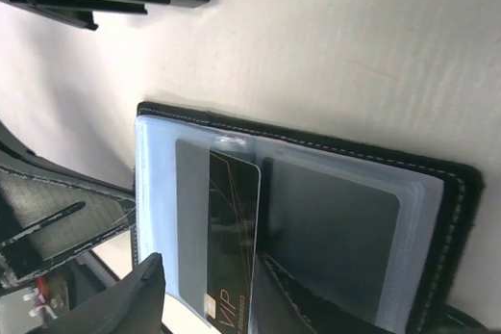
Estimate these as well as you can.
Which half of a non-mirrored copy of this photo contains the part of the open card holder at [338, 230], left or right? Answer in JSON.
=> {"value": "right"}
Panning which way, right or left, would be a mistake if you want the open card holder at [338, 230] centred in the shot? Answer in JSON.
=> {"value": "left"}
